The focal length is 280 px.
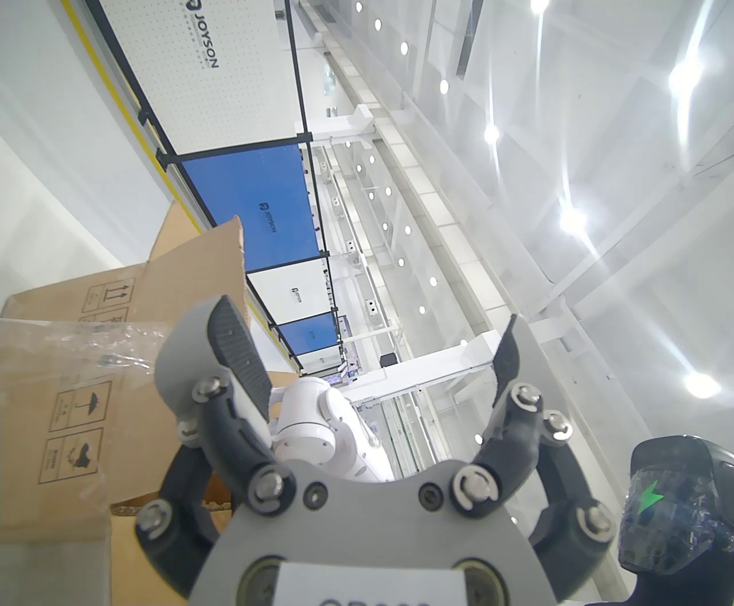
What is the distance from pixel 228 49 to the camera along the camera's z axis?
161.6cm

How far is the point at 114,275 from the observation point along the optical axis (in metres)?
0.283

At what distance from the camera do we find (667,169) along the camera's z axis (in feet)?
10.456

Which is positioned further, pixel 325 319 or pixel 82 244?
pixel 325 319

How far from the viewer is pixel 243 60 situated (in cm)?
168.9

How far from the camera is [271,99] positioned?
1.922m

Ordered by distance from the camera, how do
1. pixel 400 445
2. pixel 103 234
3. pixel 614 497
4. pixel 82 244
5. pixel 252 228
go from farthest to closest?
1. pixel 400 445
2. pixel 614 497
3. pixel 252 228
4. pixel 103 234
5. pixel 82 244

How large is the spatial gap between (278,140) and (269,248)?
4.059ft

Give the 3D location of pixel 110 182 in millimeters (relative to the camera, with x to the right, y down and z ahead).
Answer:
(-1433, -653, 1391)

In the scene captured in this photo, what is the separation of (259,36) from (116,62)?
2.984 ft

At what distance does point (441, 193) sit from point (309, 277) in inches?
226.17

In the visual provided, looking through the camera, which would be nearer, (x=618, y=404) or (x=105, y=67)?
(x=105, y=67)

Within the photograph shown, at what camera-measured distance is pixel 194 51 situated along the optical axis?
157.1 centimetres

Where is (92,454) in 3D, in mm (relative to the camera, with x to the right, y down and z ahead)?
(-202, 109, 180)

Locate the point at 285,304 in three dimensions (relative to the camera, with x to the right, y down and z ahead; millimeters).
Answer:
(-1318, 22, 4058)

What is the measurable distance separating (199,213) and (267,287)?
131.7 cm

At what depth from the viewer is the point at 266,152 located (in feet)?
7.297

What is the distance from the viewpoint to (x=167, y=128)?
1.879 meters

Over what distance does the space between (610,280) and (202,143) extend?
226.36 inches

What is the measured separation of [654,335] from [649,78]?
352.6 centimetres

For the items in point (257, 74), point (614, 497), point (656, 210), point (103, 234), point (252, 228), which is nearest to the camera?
point (103, 234)

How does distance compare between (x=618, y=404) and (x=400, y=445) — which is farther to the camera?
(x=400, y=445)

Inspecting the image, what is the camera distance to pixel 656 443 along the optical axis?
41.3cm
